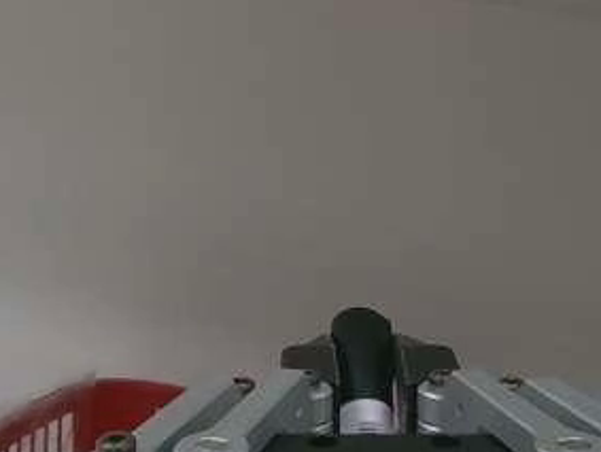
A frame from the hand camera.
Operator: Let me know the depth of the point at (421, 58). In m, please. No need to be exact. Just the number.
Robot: 0.38
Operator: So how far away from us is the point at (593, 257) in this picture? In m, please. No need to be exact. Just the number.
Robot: 0.37
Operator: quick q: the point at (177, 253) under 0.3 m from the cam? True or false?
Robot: False
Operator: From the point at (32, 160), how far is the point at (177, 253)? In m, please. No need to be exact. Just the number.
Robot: 0.09
